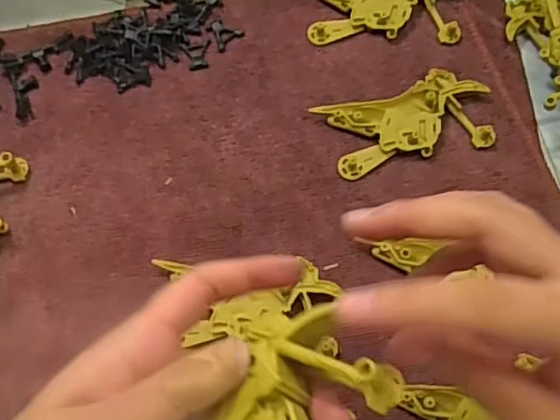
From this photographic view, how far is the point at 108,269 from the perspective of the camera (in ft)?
1.147

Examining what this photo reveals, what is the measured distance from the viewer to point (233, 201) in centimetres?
36.5

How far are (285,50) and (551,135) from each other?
177 millimetres

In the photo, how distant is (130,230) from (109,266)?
0.080 ft

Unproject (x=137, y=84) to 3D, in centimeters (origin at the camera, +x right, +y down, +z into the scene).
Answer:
(-8.9, -7.8, 39.0)

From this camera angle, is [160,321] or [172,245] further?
[172,245]

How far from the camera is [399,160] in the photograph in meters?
0.372

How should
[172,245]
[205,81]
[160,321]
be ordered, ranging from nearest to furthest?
[160,321] → [172,245] → [205,81]

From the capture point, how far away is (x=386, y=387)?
0.194 meters

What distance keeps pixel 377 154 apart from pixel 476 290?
0.207m

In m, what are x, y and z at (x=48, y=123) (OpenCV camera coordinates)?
(-0.142, -0.053, 0.381)

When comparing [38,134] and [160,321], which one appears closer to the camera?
[160,321]

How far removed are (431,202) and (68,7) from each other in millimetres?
320

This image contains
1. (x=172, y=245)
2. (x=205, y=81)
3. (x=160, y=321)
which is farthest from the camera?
(x=205, y=81)

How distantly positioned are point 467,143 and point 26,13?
30.1 cm

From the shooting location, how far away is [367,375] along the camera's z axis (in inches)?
7.13

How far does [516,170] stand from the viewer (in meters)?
0.367

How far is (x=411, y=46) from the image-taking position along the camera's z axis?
15.75 inches

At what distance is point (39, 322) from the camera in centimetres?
33.9

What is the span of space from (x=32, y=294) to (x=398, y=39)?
0.897ft

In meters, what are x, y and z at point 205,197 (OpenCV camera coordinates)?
(-0.044, -0.007, 0.366)

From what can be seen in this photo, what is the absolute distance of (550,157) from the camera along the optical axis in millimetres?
380
